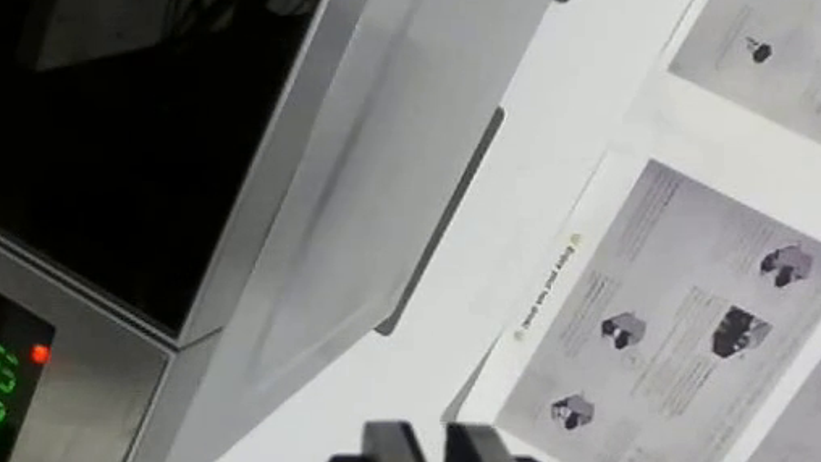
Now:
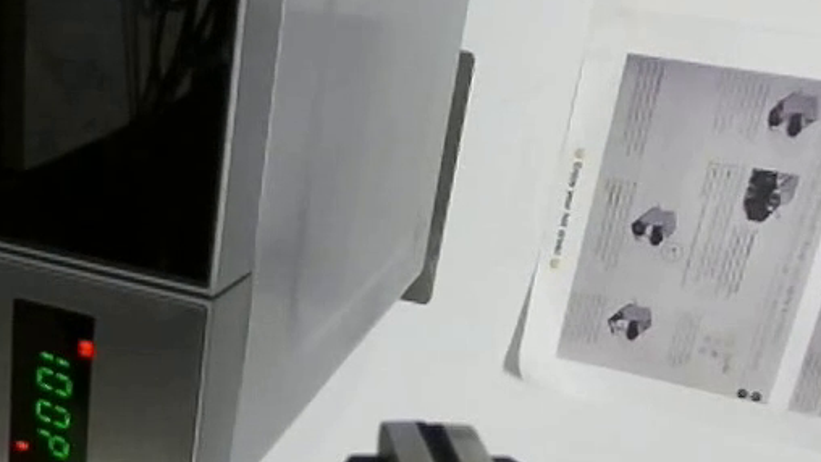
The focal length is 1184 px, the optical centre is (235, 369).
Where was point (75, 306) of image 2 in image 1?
[39, 310]
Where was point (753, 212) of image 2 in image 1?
[719, 346]
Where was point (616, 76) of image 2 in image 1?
[633, 177]
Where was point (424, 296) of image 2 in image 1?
[390, 328]
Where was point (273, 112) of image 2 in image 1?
[292, 183]
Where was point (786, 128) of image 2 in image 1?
[775, 277]
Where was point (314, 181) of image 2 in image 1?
[311, 242]
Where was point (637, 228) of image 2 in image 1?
[606, 327]
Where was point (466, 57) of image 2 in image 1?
[499, 113]
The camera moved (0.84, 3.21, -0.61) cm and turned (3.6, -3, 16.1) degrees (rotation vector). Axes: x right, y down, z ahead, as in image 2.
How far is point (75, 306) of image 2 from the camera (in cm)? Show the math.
In image 1: (39, 310)
Lens distortion: small
Corrected for the turn = (39, 310) rotated by (-3.6, 3, -16.1) degrees = (103, 431)
Disparity in y = 431 - 306 = 125 px
Pixels from centre = 431 - 369 = 62 px
Depth = (focal length * move down - pixels from centre * move ahead) / disparity = (1184 * 3.21 - 62 * (-0.61)) / 125 = (3800.64 - (-37.82)) / 125 = 3838.46 / 125 = 30.7 cm
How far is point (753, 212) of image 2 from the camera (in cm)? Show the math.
In image 1: (719, 346)
Lens distortion: small
Corrected for the turn = (719, 346) rotated by (-3.6, 3, -16.1) degrees = (775, 275)
Disparity in y = 275 - 212 = 63 px
Pixels from centre = 275 - 369 = -94 px
Depth = (focal length * move down - pixels from centre * move ahead) / disparity = (1184 * 3.21 - (-94) * (-0.61)) / 63 = (3800.64 - 57.34) / 63 = 3743.3 / 63 = 59.4 cm
